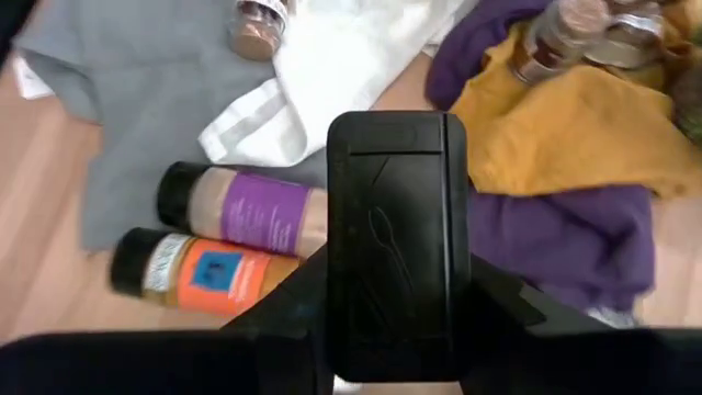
To place the small jar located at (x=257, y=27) at the orange label located at (x=223, y=270), would a person move it down or up in the picture?
Down
how far and which way, in camera directions (left/right, up/down, forward/back), is the purple label located at (x=264, y=202) from the orange label located at (x=223, y=270)? Round it.
Right 2 centimetres, up 4 centimetres and forward 0 centimetres
Suppose the fingers open to 11 centimetres. Is the purple label located at (x=264, y=202) narrow enough to slip between them? (yes/no)
Yes
